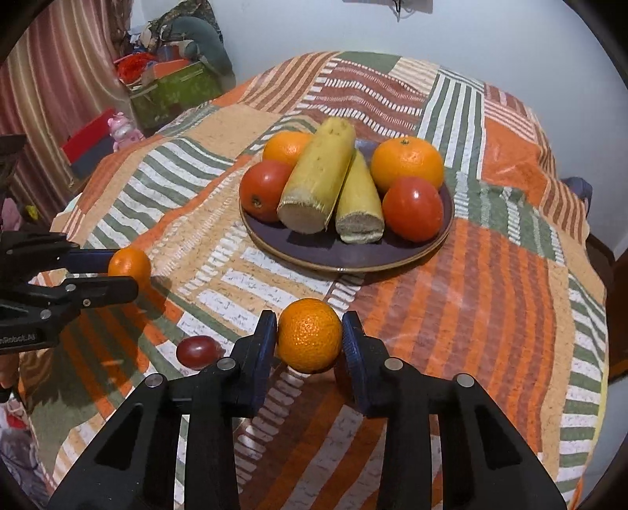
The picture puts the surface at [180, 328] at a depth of 5.7 inches.
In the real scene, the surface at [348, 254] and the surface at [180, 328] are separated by 5.0 inches, point to point.
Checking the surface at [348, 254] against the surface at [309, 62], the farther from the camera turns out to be the surface at [309, 62].
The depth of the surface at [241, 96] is 14.4 inches.
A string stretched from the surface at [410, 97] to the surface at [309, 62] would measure 8.0 inches.
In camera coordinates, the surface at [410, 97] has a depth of 12.3 inches.
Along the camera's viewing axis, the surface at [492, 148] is 9.5 inches out.
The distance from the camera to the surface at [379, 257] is 6.3 inches.
